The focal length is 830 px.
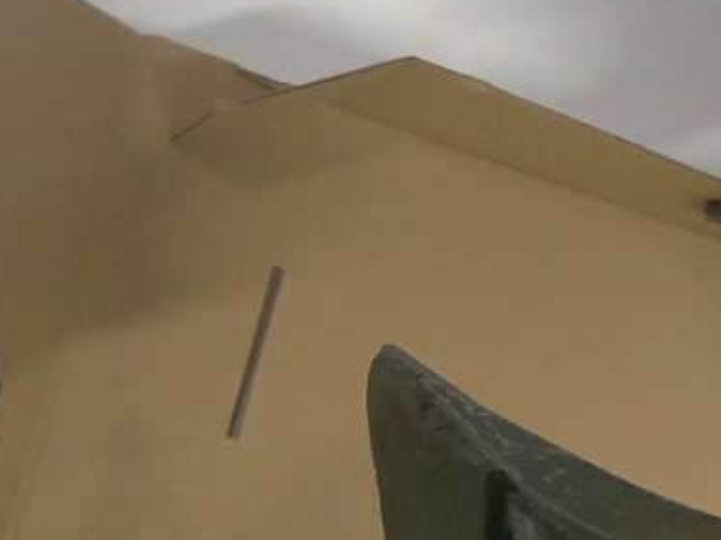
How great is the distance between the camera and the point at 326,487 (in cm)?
29.9

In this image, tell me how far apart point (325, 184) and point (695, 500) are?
0.218 metres

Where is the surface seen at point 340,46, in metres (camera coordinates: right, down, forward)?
(-0.009, -0.087, 0.323)

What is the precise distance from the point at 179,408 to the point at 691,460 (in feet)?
0.760

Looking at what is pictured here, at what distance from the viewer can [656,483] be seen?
37.5 centimetres

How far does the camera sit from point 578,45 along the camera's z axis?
0.390 meters

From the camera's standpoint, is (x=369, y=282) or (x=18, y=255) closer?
(x=18, y=255)

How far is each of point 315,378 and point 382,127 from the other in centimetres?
9.6

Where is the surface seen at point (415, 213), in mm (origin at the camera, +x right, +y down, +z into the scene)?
(19, -22, 321)

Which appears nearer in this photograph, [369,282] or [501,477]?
[501,477]

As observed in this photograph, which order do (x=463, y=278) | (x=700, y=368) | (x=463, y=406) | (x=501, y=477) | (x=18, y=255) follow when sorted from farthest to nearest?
(x=700, y=368) > (x=463, y=278) > (x=18, y=255) > (x=463, y=406) > (x=501, y=477)

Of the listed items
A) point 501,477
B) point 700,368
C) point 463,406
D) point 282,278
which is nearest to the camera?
point 501,477

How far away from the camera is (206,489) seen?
0.276m

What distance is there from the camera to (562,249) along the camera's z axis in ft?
1.157

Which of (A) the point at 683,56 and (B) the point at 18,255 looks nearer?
(B) the point at 18,255

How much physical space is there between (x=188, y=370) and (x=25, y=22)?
129 millimetres

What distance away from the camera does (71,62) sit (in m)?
0.264

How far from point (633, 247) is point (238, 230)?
175mm

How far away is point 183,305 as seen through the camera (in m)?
0.276

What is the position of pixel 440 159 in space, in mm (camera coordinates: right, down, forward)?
(29, -42, 326)

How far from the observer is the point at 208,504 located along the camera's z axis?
276 mm

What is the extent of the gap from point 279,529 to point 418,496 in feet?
0.611

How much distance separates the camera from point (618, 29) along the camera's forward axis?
40.4 cm
